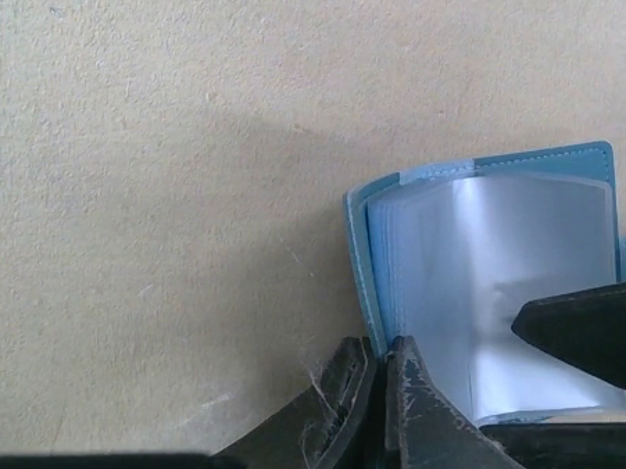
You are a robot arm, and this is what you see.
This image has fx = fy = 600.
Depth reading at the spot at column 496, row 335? 19.8 cm.
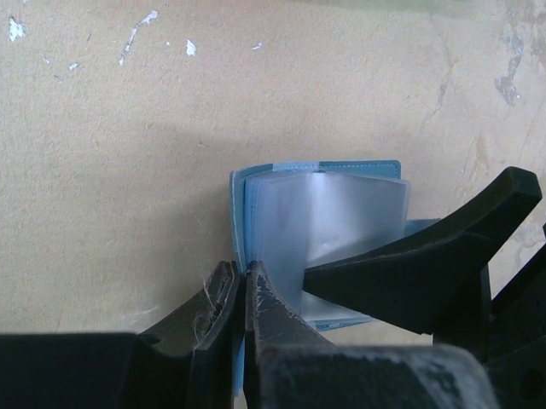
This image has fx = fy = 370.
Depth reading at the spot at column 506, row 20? 30.0 cm.
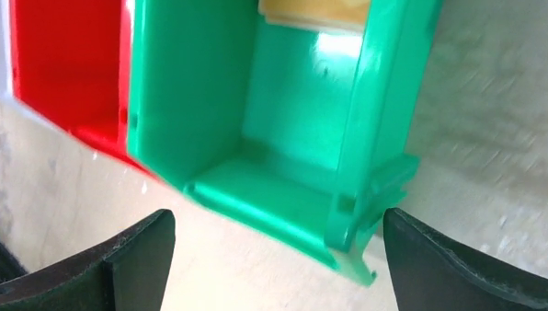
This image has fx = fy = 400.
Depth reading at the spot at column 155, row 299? 12.5 cm.
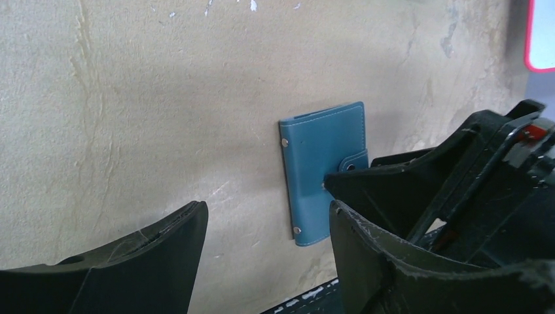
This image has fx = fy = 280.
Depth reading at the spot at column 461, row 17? 34.6 cm.
